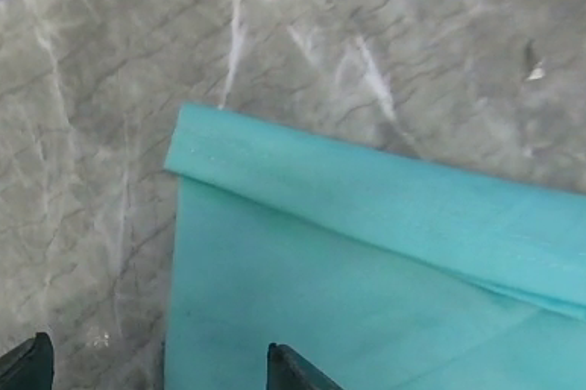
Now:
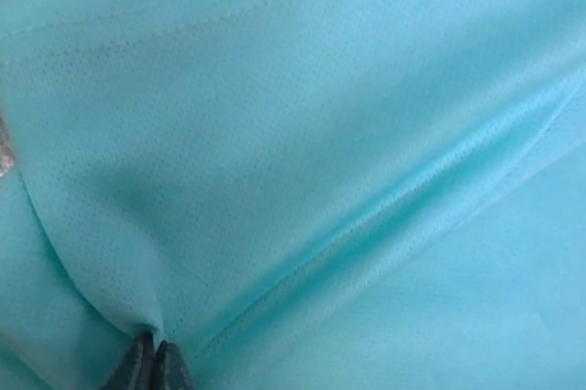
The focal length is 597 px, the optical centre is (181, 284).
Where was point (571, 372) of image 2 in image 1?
out of view
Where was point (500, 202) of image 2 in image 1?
out of view
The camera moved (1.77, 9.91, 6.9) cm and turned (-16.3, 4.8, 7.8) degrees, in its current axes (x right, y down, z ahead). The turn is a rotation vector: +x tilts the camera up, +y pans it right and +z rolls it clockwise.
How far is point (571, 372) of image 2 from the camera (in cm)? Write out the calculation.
Match in image 1: out of view, so can't triangulate
Depth ≈ 18.4 cm
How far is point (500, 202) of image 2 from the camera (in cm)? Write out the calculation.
Match in image 1: out of view, so can't triangulate
Depth ≈ 16.8 cm
